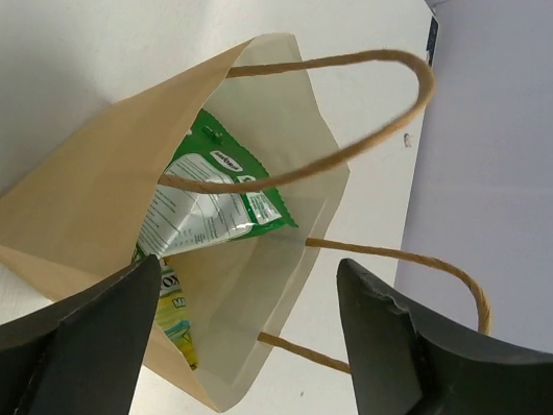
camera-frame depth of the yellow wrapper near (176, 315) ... 22.4 cm
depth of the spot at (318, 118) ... 22.0 cm
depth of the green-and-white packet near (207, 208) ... 20.2 cm
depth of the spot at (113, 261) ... 14.8 cm
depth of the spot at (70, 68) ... 31.7 cm
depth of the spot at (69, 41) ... 31.5 cm
